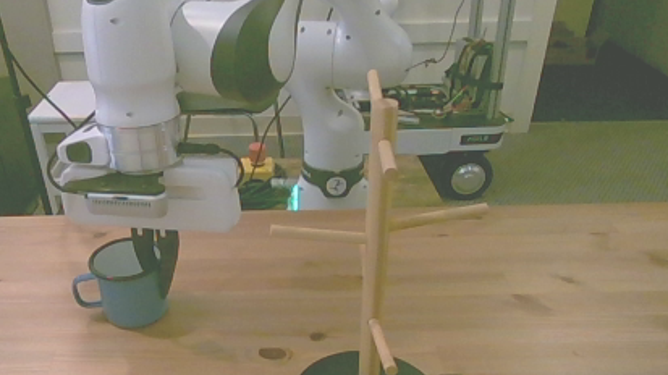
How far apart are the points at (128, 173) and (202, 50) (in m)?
0.147
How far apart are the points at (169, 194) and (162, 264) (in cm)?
9.6
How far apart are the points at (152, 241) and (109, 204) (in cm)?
6.9
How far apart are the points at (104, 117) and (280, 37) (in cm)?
19.1
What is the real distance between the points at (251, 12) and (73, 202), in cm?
28.5
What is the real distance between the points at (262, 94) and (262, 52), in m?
0.045
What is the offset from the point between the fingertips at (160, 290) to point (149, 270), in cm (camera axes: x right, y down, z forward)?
-1.0, -2.4, -2.5
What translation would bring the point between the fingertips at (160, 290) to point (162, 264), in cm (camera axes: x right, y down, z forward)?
0.6, -3.2, -3.4
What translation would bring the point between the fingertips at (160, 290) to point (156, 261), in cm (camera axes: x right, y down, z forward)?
-0.1, -3.6, -3.4
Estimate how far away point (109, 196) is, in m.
0.691
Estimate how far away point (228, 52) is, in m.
0.603
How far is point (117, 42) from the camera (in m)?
0.573
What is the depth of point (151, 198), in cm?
67.9
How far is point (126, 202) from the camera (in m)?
0.689
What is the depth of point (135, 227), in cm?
71.2
